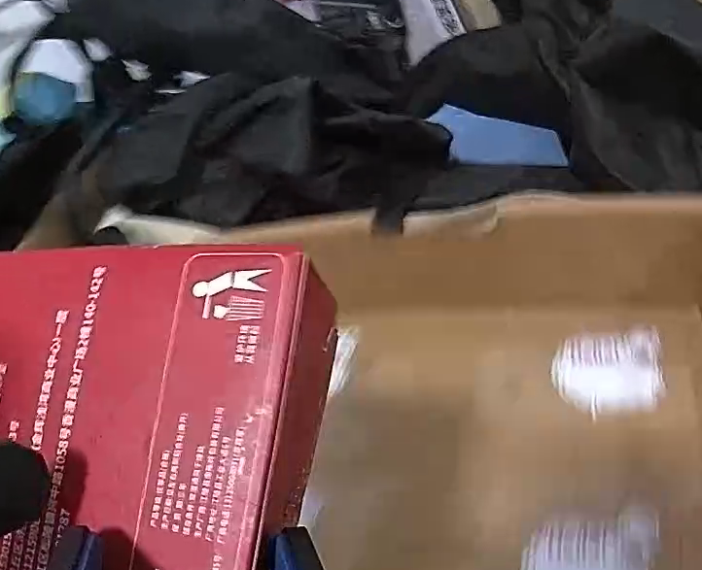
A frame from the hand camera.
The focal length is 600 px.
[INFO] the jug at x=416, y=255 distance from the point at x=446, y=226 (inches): not in this picture
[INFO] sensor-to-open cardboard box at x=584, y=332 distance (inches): 12.2
